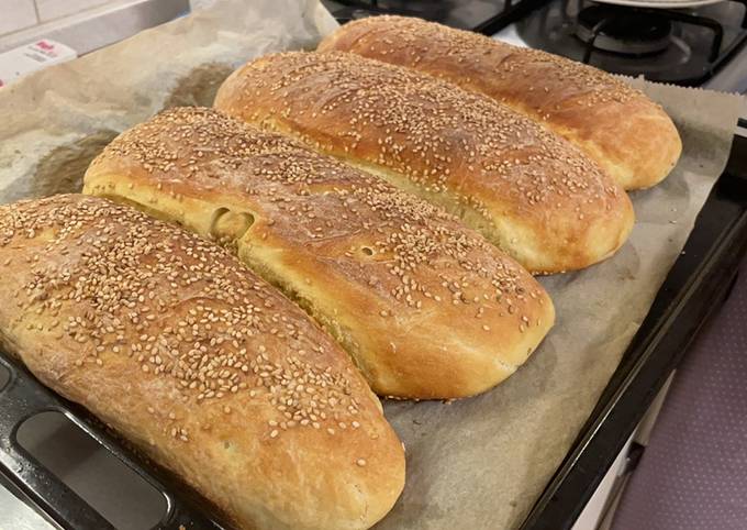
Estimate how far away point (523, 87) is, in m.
0.446
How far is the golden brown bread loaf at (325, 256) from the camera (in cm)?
32.6
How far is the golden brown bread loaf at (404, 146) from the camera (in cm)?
39.3
